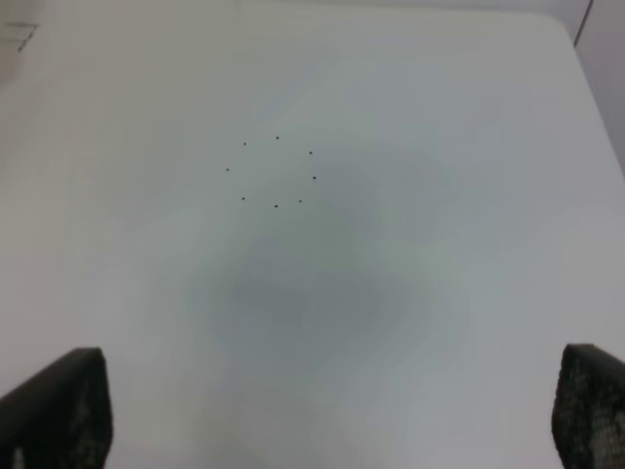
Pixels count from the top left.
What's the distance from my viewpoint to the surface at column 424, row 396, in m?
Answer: 0.391 m
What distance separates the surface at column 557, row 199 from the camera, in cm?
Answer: 50.7 cm
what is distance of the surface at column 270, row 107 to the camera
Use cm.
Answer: 58.0 cm
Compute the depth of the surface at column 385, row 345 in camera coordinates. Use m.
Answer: 0.415 m
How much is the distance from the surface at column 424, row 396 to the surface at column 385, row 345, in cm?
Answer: 4.3 cm
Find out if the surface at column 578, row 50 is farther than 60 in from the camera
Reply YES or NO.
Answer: NO
